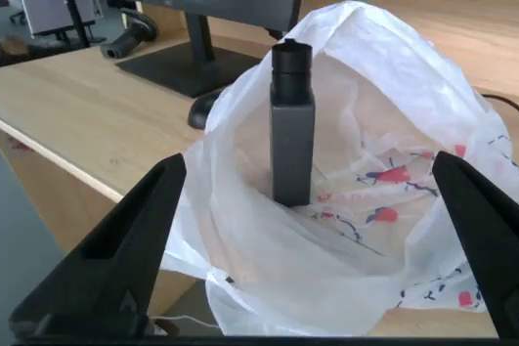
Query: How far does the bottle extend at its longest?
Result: 0.135 m.
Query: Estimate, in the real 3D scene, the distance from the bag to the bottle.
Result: 0.154 m.
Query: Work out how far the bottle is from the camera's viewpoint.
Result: 0.241 m.
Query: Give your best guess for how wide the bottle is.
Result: 0.031 m.
